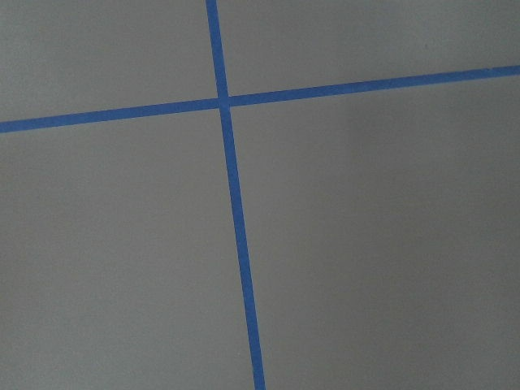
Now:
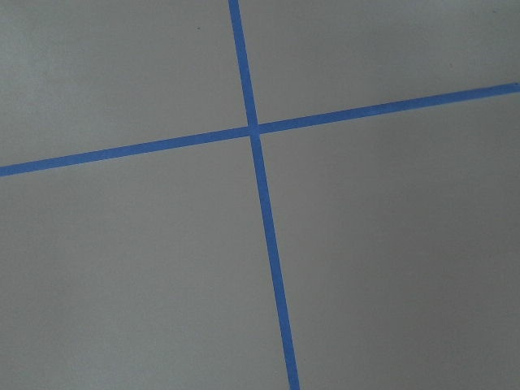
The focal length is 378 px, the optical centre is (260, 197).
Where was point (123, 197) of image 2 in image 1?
[78, 168]
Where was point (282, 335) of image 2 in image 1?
[247, 317]
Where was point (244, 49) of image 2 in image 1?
[215, 15]
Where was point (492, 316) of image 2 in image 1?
[455, 298]
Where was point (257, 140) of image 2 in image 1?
[227, 113]
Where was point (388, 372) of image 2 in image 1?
[353, 354]
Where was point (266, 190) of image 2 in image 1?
[234, 166]
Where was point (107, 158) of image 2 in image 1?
[62, 124]
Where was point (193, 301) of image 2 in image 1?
[154, 282]
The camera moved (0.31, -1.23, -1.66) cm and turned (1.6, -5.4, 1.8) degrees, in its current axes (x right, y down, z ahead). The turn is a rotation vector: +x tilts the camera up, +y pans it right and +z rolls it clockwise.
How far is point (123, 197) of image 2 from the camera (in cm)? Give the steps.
Match in image 1: (78, 168)
Lens distortion: small
Without the rotation = (78, 168) rotated by (-1.6, 5.4, -1.8) degrees = (120, 184)
Shift in y = 184 - 197 = -13 px
Pixels from centre = 184 - 197 = -13 px
Depth = (focal length · move down - pixels from centre · move ahead) / shift = (378 · (-1.23) - (-13) · (-1.66)) / (-13) = (-464.94 - 21.58) / (-13) = -486.52 / (-13) = 37.4 cm
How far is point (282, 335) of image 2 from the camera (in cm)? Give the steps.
Match in image 1: (247, 317)
Lens distortion: small
Without the rotation = (247, 317) rotated by (-1.6, 5.4, -1.8) degrees = (287, 329)
Shift in y = 329 - 335 = -6 px, too small to triangulate
Depth by eye ≈ 36.7 cm
